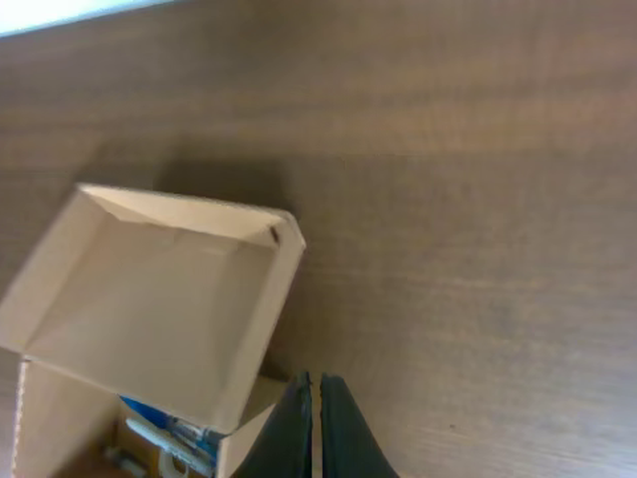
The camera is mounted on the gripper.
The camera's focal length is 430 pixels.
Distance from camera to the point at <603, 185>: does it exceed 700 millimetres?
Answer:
no
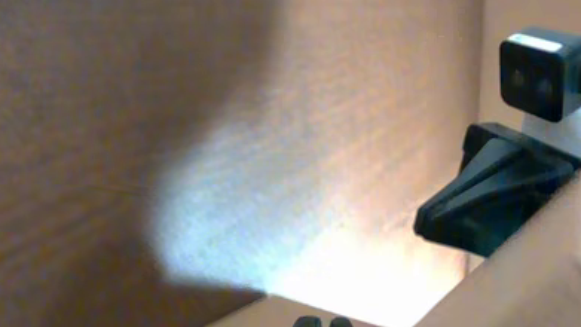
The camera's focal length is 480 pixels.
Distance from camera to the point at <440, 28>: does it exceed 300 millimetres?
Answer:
yes
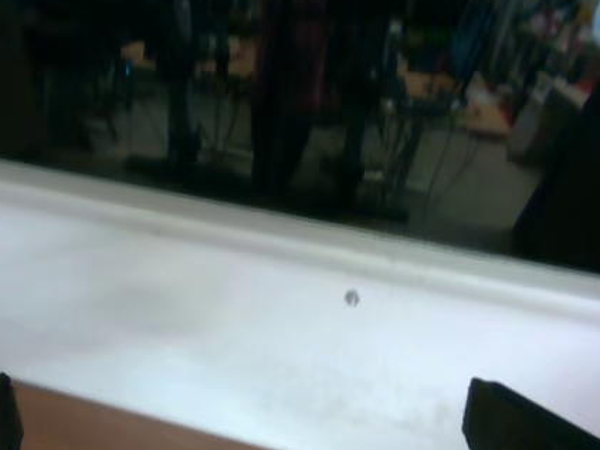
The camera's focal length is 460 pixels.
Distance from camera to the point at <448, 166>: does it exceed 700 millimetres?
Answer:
no
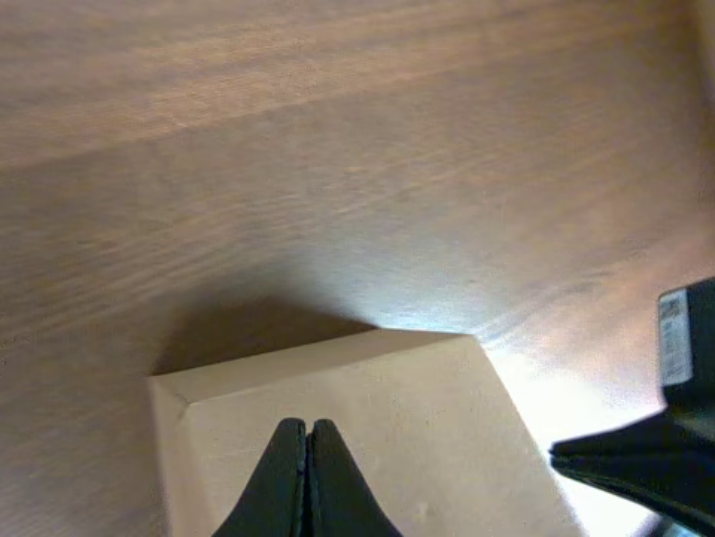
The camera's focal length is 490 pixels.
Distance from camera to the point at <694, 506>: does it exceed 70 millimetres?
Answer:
yes
